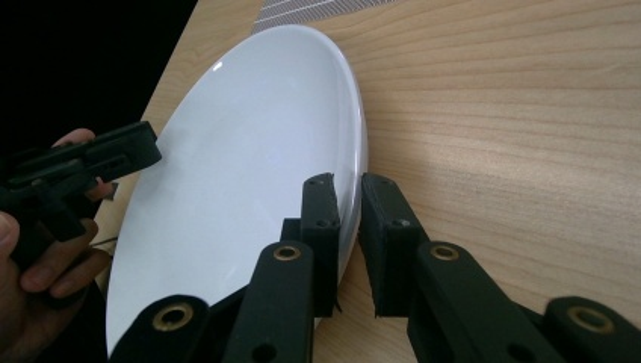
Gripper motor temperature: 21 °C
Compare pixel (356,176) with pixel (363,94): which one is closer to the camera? Pixel (356,176)
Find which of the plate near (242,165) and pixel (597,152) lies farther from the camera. The plate near (242,165)
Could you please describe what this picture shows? A black gripper holds the rim of a white plate over a light wooden surface, while a hand with another black gripper-like device is at the plate's left side.
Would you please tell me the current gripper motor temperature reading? 21 °C
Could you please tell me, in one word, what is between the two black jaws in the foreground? Plate
